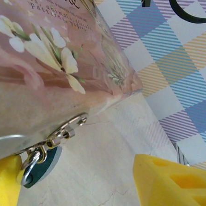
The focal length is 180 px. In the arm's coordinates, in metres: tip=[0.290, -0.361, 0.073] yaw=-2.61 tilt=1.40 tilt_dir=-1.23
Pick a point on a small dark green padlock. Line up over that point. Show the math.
Small dark green padlock: pixel (40, 167)
Going straight down, the gripper lands at: (15, 192)
Offset right in the image ≈ -0.015 m (as if seen from straight overhead; perspective puts the point's pixel right of the landing spot)
Offset up in the image ≈ -0.003 m
Image right, in the arm's axes = (cos(yaw), sin(yaw)) = (cos(-2.61), sin(-2.61)) = (-0.862, -0.507)
Image up, in the arm's axes = (-sin(yaw), cos(yaw)) = (0.507, -0.862)
Move = offset right × image right + offset up × image up = -0.015 × (-0.862, -0.507) + (-0.003) × (0.507, -0.862) = (0.011, 0.010) m
New position = tip + move = (0.290, -0.361) + (0.011, 0.010) = (0.301, -0.351) m
Distance to move = √(0.011² + 0.010²) = 0.015 m
Already lined up (within 0.02 m)? 0.015 < 0.02, so yes
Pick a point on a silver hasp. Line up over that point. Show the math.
Silver hasp: pixel (69, 125)
Going straight down, the gripper lands at: (15, 192)
Offset right in the image ≈ -0.019 m (as if seen from straight overhead; perspective puts the point's pixel right of the landing spot)
Offset up in the image ≈ 0.008 m
Image right, in the arm's axes = (cos(yaw), sin(yaw)) = (cos(-2.61), sin(-2.61)) = (-0.862, -0.507)
Image up, in the arm's axes = (-sin(yaw), cos(yaw)) = (0.507, -0.862)
Move = offset right × image right + offset up × image up = -0.019 × (-0.862, -0.507) + 0.008 × (0.507, -0.862) = (0.020, 0.003) m
New position = tip + move = (0.290, -0.361) + (0.020, 0.003) = (0.310, -0.358) m
Distance to move = √(0.020² + 0.003²) = 0.02022 m
Already lined up (within 0.02 m)? 0.02022 ≥ 0.02, so no
